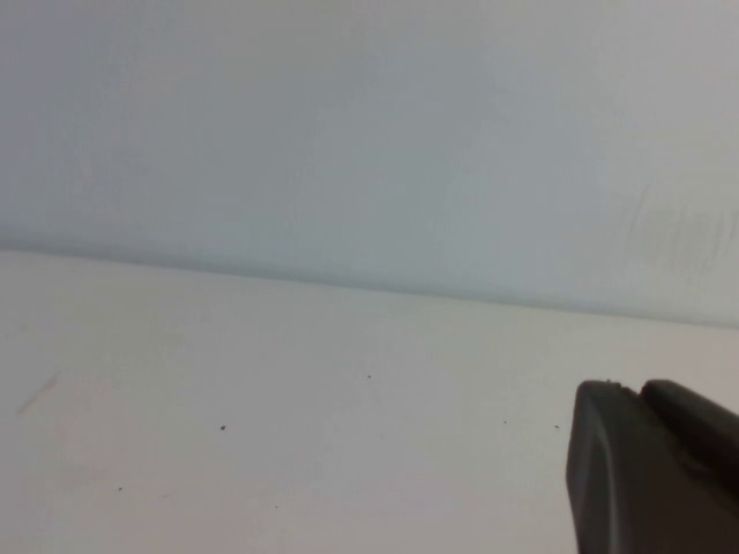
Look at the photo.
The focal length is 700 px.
Is it point (195, 473) or point (456, 136) that's farther from the camera? Answer in JSON. Answer: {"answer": "point (456, 136)"}
Determine the distance from point (575, 82) to point (89, 184). Report lengths in centimeters. Answer in JSON. Answer: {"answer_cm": 46.1}
Find the real distance, not the image one, between point (105, 431) and point (456, 136). Report lengths in centimeters. Answer in JSON. Answer: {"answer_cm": 38.8}
